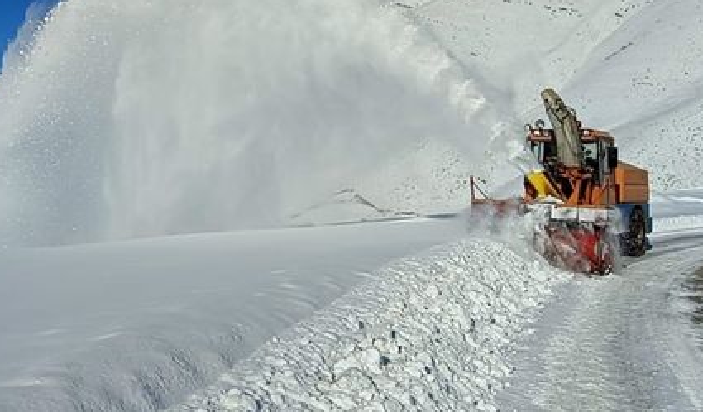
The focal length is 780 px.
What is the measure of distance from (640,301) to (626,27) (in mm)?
69481

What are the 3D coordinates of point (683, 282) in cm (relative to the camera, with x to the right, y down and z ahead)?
(547, 125, 1313)

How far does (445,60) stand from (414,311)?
30.1 ft

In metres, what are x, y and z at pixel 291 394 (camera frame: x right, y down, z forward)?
(-0.42, 1.31, 5.51)

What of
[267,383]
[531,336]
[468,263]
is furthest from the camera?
[468,263]

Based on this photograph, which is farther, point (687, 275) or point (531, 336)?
point (687, 275)

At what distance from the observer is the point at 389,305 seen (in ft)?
28.1

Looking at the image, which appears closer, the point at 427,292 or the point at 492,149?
the point at 427,292

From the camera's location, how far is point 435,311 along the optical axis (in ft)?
28.4

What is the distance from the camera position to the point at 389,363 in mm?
6544

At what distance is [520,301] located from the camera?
10618mm

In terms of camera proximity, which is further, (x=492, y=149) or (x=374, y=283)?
(x=492, y=149)

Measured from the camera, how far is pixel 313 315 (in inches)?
302

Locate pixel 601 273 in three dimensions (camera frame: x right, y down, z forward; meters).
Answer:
(4.32, 1.17, 13.74)

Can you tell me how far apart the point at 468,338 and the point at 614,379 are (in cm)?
150

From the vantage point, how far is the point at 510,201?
1567cm

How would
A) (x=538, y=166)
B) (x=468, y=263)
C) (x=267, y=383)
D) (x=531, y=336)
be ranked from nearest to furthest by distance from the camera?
(x=267, y=383)
(x=531, y=336)
(x=468, y=263)
(x=538, y=166)

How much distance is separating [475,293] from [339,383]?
4.55 metres

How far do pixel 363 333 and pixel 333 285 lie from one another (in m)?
1.87

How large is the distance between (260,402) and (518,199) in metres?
11.0

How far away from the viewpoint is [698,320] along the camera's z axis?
9.90 meters

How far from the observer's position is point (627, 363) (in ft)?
25.4

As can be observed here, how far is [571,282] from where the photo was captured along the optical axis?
42.3 ft
